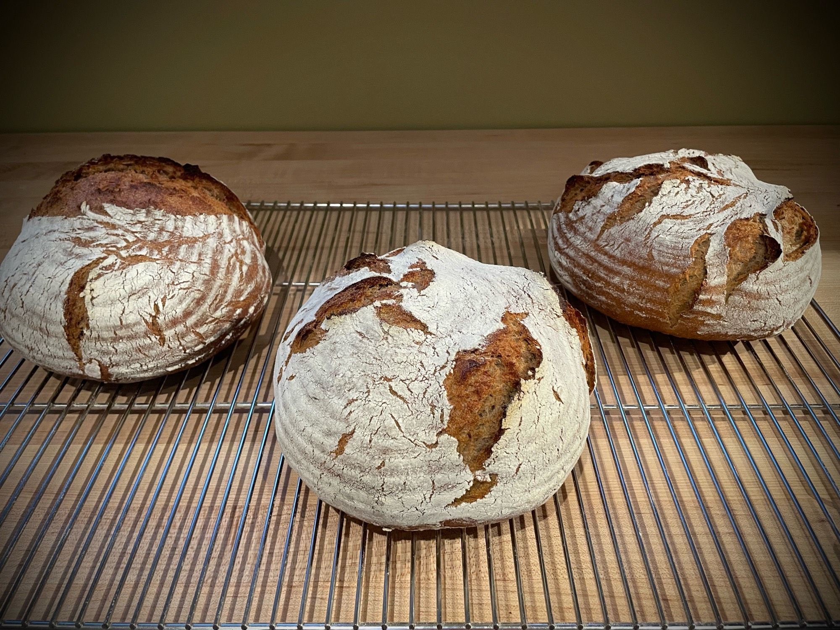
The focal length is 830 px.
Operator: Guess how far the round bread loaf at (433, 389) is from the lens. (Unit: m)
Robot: The round bread loaf at (433, 389) sits about 0.516 m away.
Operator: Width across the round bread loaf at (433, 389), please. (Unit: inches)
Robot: Something like 7.9 in.
